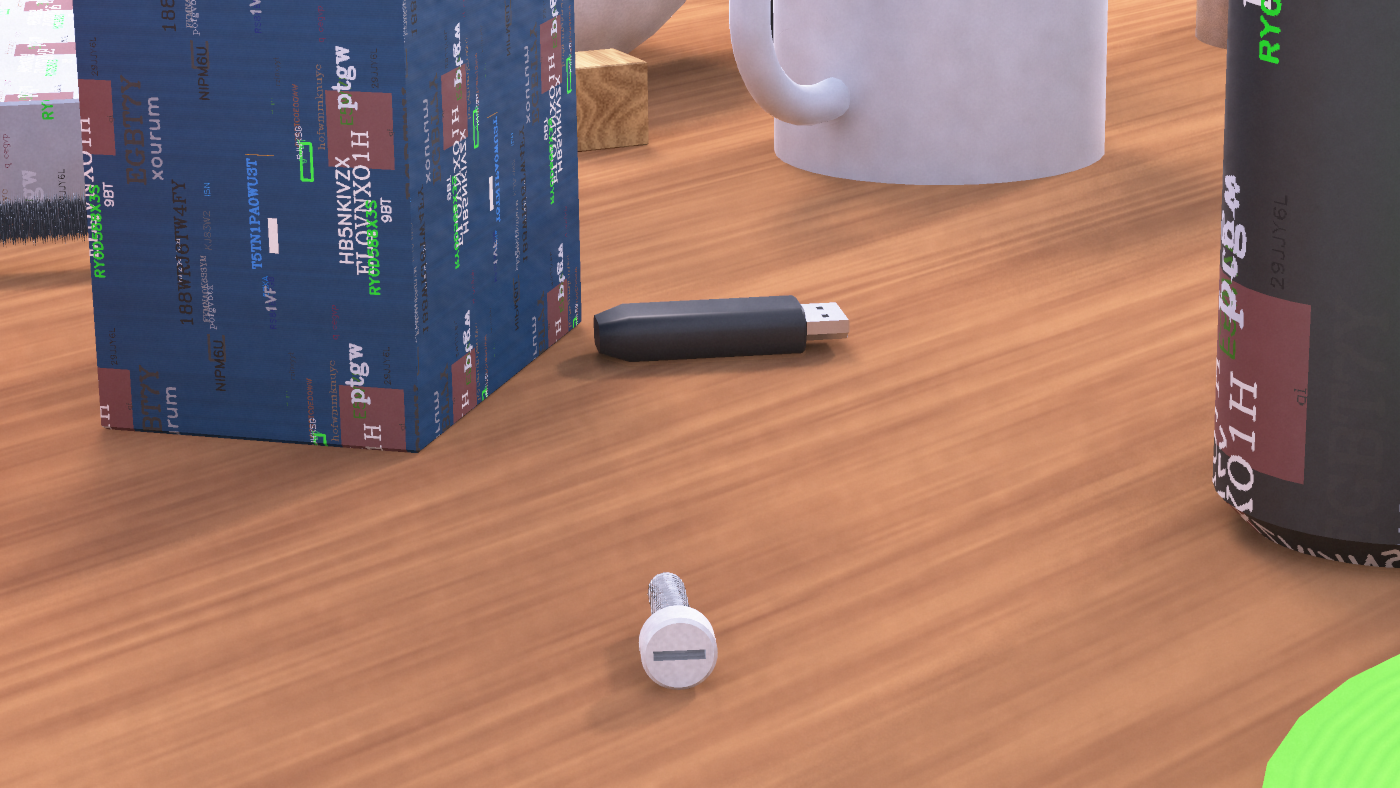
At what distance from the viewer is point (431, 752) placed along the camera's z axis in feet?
1.50

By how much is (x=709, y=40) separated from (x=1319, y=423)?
504mm

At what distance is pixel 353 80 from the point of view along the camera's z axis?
0.58 meters

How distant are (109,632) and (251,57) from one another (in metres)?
0.12

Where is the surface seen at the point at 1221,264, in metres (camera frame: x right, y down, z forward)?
(0.087, -0.022, 0.540)

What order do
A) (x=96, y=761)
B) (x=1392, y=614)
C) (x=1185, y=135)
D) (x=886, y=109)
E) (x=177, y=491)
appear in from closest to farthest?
(x=96, y=761) → (x=1392, y=614) → (x=177, y=491) → (x=886, y=109) → (x=1185, y=135)

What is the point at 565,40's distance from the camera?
657mm

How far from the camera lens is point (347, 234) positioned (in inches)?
23.06

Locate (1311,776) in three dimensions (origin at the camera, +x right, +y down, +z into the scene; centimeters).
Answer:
(7.7, 4.8, 40.7)

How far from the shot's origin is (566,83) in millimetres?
660

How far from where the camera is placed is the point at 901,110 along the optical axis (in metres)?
0.80

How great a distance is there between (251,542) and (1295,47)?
0.627 ft

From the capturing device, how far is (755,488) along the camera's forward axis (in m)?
0.57

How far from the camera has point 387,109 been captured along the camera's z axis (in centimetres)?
57.7

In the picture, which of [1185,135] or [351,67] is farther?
[1185,135]

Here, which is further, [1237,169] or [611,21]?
[611,21]

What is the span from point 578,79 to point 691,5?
0.23 meters
